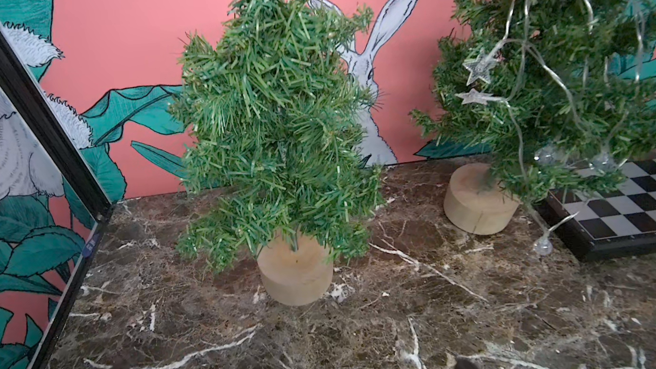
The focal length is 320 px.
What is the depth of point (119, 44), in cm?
48.3
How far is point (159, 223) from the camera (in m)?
0.584
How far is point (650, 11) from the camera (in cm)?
27.9
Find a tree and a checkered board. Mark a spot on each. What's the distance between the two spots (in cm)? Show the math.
Tree: pixel (270, 101), depth: about 24.4 cm
Checkered board: pixel (623, 225), depth: about 44.2 cm
Gap across the image: about 48.7 cm
Depth gap = 44.2 - 24.4 = 19.8 cm
Distance = sqrt(gap across the image^2 + depth gap^2) = sqrt(48.7^2 + 19.8^2) = 52.6 cm
